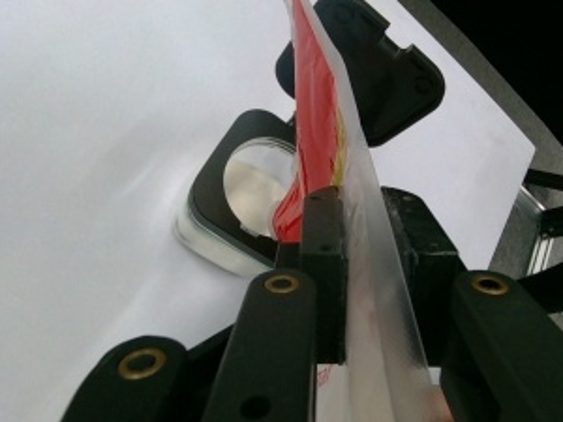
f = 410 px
Operator: What's the depth of the point at 483,207 in this frame? Answer in centimetres.
Robot: 39.3 centimetres
Operator: Let me know the depth of the point at 104,242. Answer in centimetres.
Robot: 26.3 centimetres
Operator: Check whether the point at 241,419 lies at a greater depth than the point at 419,117.
Robot: no
Operator: how far away is the point at 19,105 from the camera in this shot
Answer in centimetres.
Robot: 26.4 centimetres
Operator: How much is the distance from the point at 6,353 to the point at 419,117? Answer in centimetres.
Robot: 25.2 centimetres
